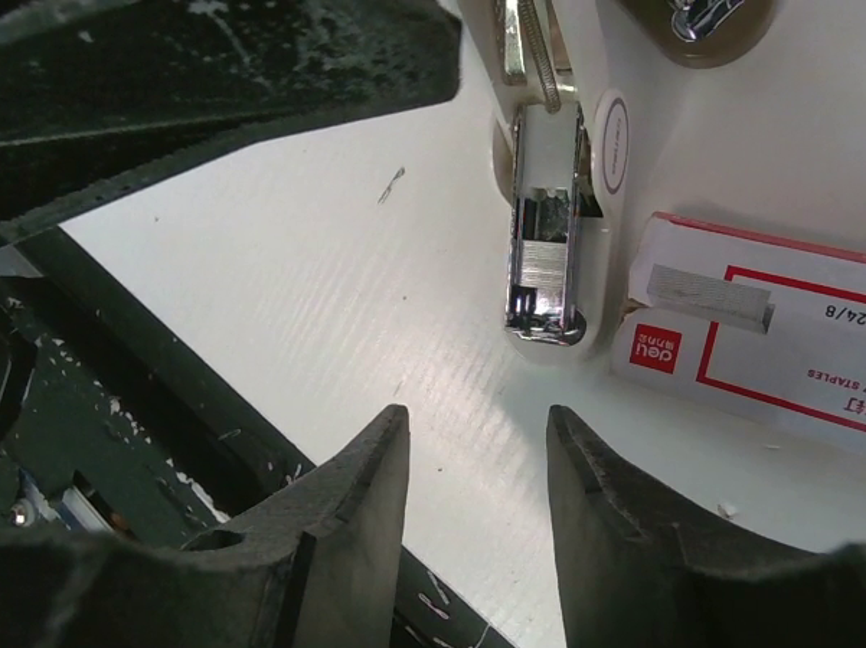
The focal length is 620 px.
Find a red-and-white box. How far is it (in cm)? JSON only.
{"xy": [822, 339], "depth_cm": 12.0}
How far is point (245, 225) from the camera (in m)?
0.207
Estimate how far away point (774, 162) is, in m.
0.138
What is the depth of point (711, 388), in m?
0.132
